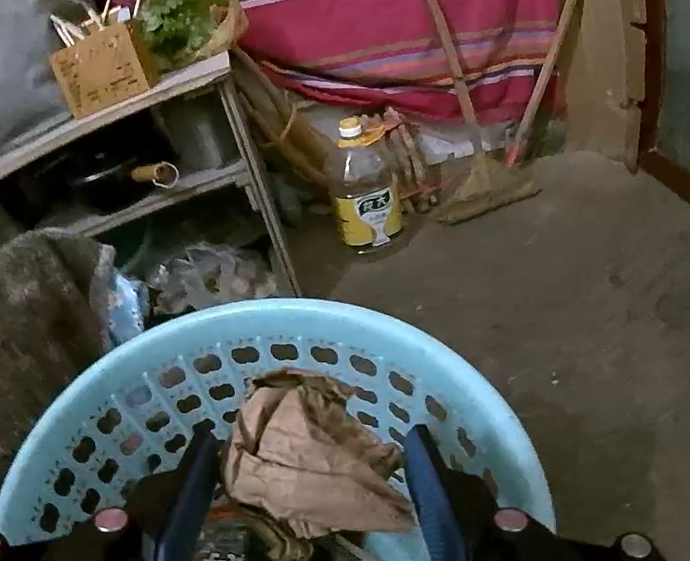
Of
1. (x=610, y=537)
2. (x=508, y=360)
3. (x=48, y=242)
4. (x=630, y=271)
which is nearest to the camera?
(x=48, y=242)

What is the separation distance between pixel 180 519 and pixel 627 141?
157.4 cm

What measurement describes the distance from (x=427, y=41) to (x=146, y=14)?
0.708 metres

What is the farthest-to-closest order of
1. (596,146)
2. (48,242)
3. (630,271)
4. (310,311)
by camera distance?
1. (596,146)
2. (630,271)
3. (48,242)
4. (310,311)

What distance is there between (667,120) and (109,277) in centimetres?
146.8

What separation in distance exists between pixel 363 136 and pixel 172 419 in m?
0.799

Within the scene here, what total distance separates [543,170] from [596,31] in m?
0.507

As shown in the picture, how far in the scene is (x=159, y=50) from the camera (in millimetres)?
694

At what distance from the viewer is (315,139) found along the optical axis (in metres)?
1.042

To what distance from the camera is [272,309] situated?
0.757ft

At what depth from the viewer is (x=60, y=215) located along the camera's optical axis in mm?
829

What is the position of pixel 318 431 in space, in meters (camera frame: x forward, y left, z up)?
(0.102, 0.006, -0.036)

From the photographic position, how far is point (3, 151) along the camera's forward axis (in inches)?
26.14

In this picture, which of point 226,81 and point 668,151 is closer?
point 226,81

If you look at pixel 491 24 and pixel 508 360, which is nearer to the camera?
pixel 508 360

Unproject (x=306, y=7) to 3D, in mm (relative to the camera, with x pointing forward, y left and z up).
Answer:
(942, 79, 669)

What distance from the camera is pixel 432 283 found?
0.985 m

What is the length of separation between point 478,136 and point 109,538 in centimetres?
126.3

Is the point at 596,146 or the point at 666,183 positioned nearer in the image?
the point at 666,183

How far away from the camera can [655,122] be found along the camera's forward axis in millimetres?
1082

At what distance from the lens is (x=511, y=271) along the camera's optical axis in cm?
97.5

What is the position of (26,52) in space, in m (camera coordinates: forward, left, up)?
(0.561, 0.543, 0.421)

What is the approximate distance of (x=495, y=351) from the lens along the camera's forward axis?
82.4 cm
